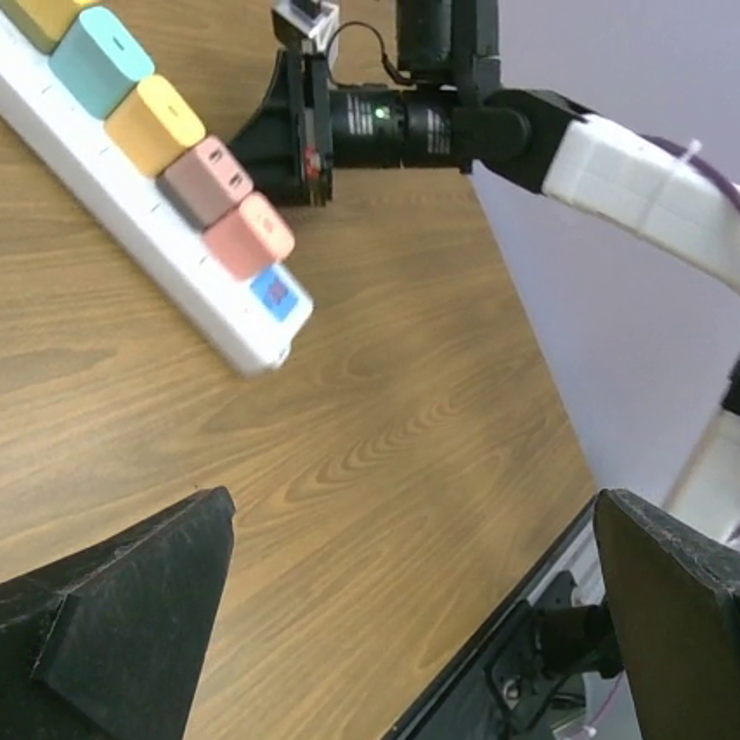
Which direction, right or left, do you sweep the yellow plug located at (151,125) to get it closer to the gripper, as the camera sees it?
right
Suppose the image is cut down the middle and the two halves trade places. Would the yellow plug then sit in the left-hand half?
no
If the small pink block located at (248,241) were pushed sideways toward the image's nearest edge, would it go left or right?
left
